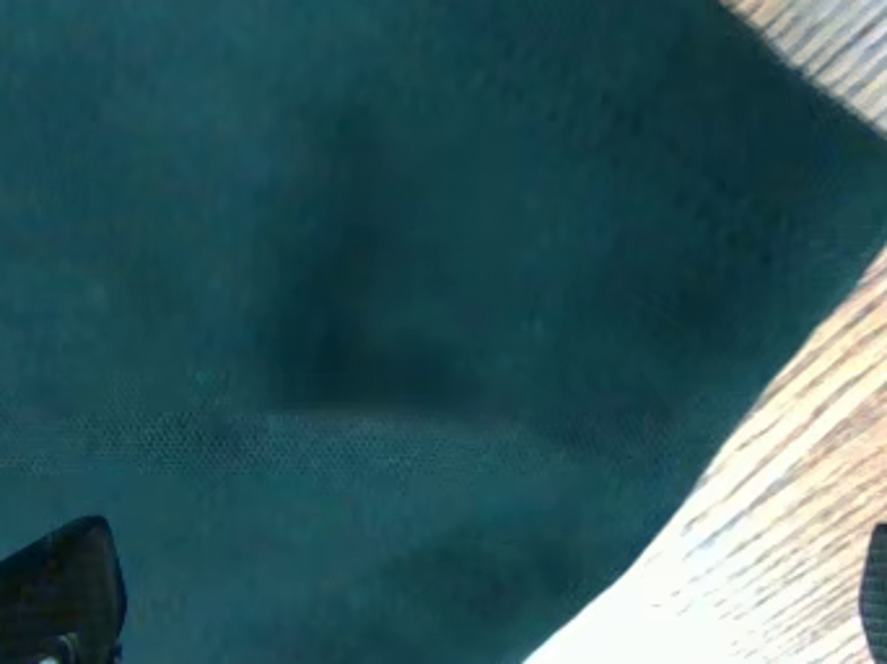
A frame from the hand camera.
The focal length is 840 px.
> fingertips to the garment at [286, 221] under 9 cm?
Yes.
